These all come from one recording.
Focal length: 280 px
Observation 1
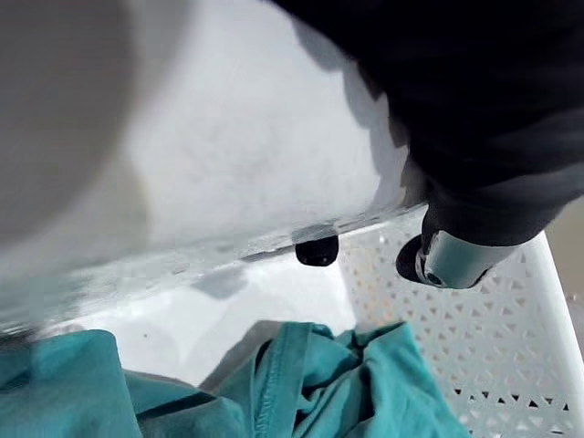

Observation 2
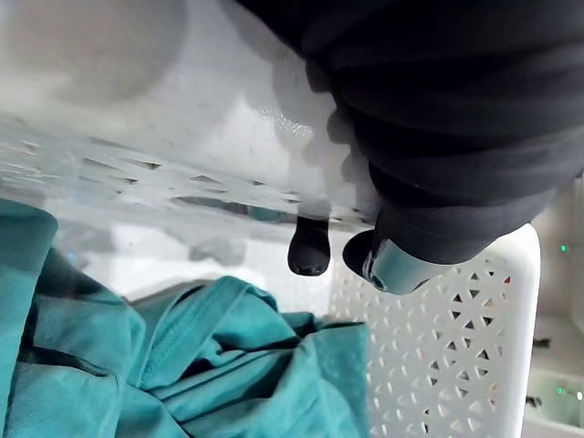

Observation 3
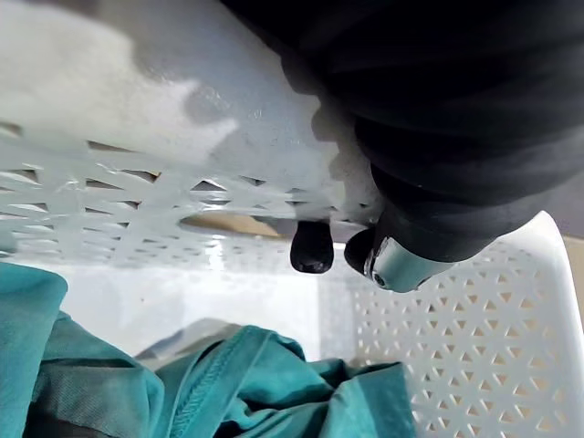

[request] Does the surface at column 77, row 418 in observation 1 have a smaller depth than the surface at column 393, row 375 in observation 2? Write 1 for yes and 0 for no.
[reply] 1
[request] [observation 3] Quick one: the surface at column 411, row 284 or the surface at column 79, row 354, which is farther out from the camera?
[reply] surface at column 79, row 354
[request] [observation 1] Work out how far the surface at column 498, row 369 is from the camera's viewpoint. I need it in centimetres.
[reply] 17.4
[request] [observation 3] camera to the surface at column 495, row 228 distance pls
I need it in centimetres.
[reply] 5.8
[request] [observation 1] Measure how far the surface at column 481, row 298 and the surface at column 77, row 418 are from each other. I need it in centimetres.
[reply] 20.7
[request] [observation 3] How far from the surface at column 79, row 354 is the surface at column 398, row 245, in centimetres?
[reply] 12.9
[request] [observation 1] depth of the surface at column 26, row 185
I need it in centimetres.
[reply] 3.1
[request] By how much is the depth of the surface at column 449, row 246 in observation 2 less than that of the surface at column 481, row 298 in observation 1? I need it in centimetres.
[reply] 10.9
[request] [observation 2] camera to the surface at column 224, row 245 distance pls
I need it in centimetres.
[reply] 20.5
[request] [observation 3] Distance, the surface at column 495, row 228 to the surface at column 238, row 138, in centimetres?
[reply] 5.8
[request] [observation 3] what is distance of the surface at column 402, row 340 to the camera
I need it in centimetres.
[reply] 21.2
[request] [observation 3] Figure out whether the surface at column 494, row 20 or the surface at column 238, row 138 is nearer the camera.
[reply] surface at column 494, row 20
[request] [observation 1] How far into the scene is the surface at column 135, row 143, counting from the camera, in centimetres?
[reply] 3.0
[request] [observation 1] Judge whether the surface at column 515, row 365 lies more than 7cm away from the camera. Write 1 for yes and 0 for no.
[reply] 1
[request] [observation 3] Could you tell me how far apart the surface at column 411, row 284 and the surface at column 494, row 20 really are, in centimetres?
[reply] 7.3
